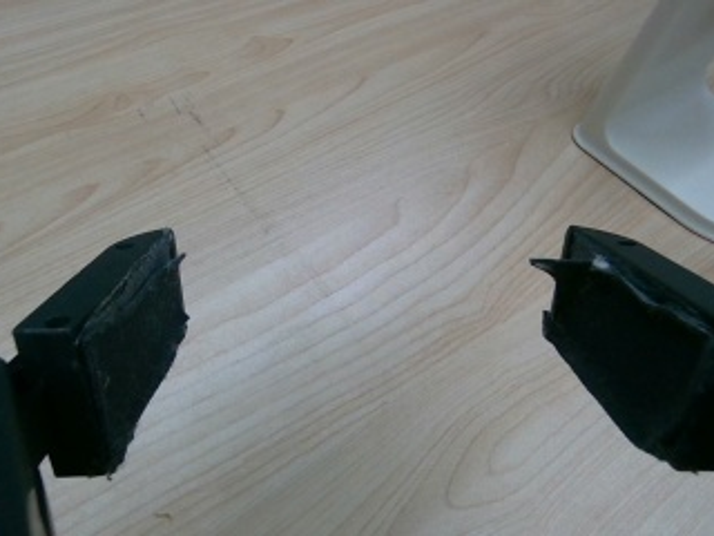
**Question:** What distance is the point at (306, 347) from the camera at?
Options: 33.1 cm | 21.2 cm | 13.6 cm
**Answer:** 21.2 cm

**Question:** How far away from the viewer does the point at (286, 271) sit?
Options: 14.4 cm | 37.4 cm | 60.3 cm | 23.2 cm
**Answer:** 23.2 cm

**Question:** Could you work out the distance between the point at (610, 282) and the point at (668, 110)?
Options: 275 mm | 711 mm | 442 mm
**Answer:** 275 mm

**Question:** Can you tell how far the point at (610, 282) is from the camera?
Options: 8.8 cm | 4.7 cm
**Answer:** 8.8 cm

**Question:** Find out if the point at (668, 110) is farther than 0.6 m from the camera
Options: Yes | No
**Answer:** No

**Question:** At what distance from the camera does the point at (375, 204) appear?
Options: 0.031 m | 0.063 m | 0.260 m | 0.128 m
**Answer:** 0.260 m

